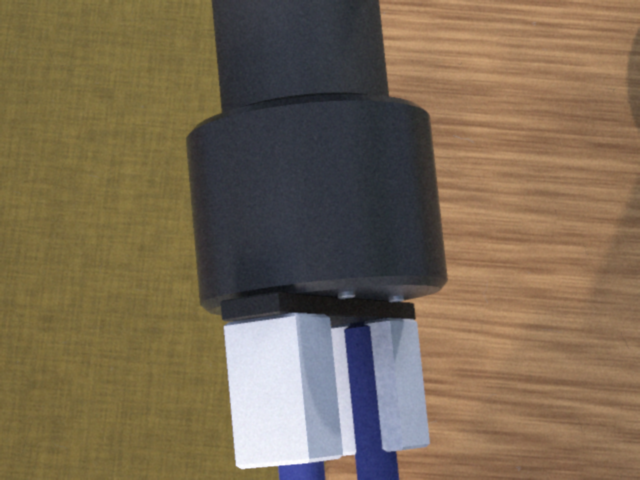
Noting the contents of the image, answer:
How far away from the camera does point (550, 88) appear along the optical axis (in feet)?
2.505

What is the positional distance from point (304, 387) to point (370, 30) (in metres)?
0.114

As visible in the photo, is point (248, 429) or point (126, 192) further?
point (126, 192)

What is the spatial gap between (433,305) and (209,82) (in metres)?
0.901

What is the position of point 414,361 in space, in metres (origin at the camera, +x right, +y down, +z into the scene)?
(0.031, 0.039, 0.470)

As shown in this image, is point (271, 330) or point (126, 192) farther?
point (126, 192)

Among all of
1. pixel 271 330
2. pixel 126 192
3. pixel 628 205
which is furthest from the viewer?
pixel 126 192

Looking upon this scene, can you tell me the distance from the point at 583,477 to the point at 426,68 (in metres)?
0.227

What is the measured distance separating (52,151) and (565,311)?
3.082 ft

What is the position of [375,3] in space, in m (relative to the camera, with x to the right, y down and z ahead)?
(0.017, -0.073, 0.449)

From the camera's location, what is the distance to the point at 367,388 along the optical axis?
45.9 cm

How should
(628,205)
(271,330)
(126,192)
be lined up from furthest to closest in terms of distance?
1. (126,192)
2. (628,205)
3. (271,330)

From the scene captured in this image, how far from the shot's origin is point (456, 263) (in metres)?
0.736

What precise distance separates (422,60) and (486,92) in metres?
0.038

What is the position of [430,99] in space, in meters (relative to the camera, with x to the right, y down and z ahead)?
(0.058, -0.074, 0.761)

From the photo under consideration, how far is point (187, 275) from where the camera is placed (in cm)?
152.5

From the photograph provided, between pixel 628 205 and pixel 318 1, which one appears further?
pixel 628 205

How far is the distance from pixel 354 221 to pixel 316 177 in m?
0.017

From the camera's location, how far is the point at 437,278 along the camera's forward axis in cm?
43.0

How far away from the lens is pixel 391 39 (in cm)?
77.1

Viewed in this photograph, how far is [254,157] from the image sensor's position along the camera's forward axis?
41.8cm

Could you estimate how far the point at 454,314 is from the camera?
28.67 inches

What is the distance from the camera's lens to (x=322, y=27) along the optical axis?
432 millimetres
